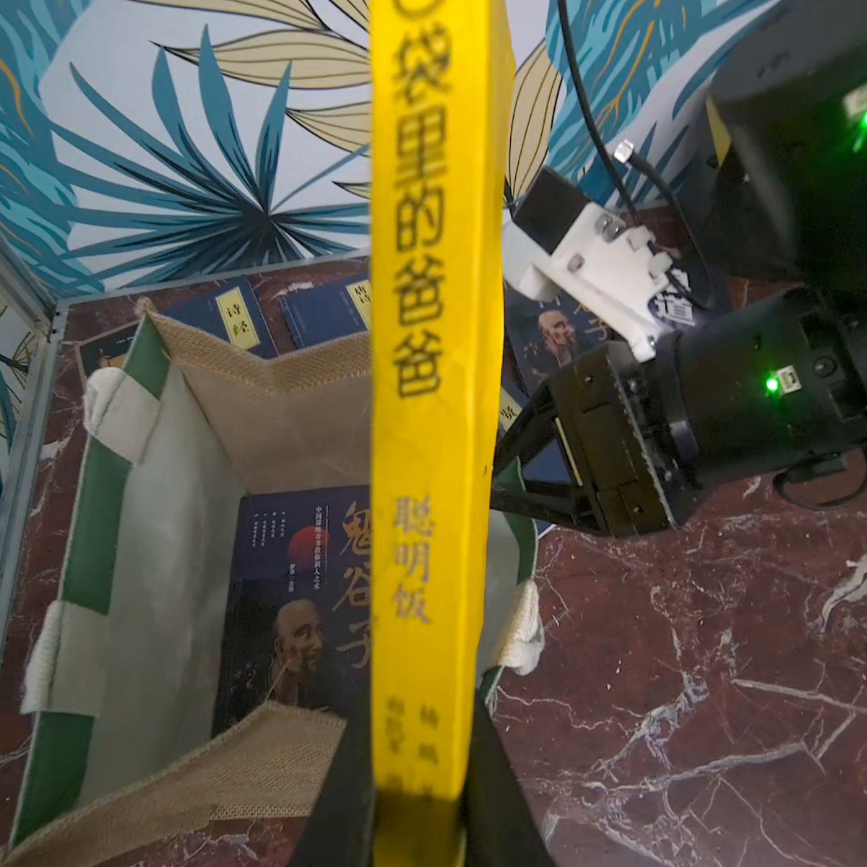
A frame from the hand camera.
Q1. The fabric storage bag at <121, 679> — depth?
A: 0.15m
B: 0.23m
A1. B

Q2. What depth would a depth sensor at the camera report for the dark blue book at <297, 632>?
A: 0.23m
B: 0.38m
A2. B

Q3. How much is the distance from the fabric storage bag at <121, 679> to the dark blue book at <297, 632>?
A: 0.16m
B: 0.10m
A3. A

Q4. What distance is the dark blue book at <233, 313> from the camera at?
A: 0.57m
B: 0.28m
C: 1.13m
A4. A

